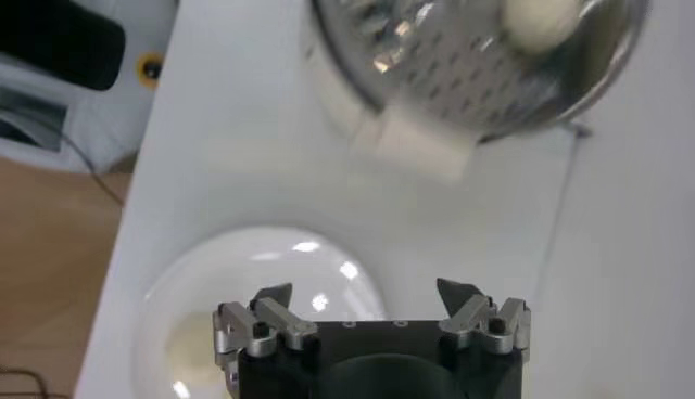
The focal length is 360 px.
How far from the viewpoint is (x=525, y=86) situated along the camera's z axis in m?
0.365

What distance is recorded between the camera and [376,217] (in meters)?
0.494

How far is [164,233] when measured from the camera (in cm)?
43.4

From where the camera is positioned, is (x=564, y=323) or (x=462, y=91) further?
(x=564, y=323)

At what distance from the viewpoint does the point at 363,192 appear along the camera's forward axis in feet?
1.601

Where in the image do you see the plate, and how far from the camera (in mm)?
(270, 272), 459 mm

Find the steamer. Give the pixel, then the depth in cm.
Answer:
(466, 65), 35.1 cm

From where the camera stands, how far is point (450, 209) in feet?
1.703

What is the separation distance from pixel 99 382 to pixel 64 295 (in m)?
0.843

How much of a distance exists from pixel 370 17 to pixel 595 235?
480 mm

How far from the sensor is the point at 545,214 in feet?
1.831

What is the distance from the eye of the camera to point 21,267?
40.57 inches

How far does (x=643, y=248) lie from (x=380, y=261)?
16.22 inches

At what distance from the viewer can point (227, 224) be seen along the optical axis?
450mm

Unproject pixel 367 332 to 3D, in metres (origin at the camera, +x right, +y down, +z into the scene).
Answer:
(0.008, 0.056, 0.158)

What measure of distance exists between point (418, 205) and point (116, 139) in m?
0.794

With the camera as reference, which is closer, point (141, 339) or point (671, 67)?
point (141, 339)

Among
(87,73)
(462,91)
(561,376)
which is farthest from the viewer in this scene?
(87,73)

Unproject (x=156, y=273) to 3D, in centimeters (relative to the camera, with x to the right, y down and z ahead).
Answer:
(-23.6, 8.3, 43.5)
